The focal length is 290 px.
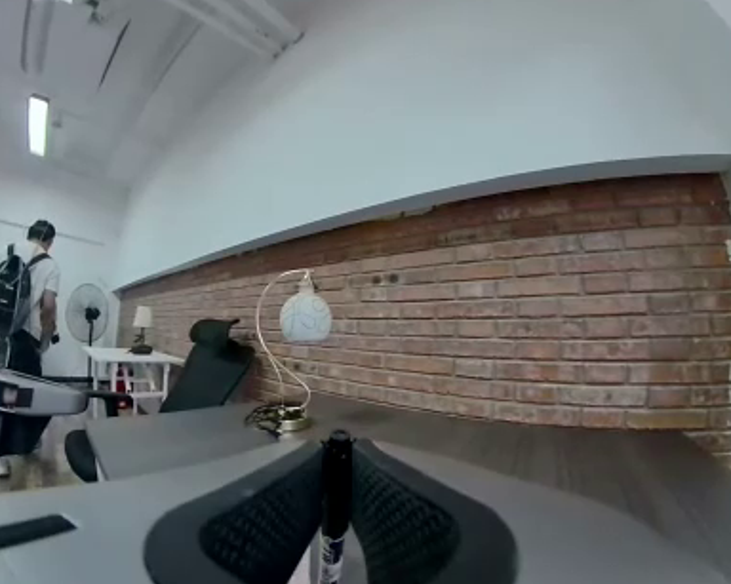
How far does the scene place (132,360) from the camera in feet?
4.793

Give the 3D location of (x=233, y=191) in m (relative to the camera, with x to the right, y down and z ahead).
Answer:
(-0.768, -0.597, 1.542)

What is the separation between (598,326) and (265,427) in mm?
897

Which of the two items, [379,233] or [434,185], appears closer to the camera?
[434,185]

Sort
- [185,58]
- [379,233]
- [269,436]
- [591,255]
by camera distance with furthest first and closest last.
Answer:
[185,58] > [379,233] > [591,255] > [269,436]

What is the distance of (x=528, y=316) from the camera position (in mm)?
771

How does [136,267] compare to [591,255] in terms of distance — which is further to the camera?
[136,267]

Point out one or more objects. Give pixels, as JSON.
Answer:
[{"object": "black pen", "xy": [334, 514]}]

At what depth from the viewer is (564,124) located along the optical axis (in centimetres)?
65.1

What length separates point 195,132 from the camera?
2.168 m

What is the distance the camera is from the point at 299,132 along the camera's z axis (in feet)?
4.175

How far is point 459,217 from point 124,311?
4279mm

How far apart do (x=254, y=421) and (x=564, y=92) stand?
1255mm

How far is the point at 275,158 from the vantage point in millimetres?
1348

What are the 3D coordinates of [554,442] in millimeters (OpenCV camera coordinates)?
(442, 342, 559)

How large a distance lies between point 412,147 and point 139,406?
9.179ft

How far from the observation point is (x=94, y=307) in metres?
2.930

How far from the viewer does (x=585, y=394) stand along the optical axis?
0.650 metres
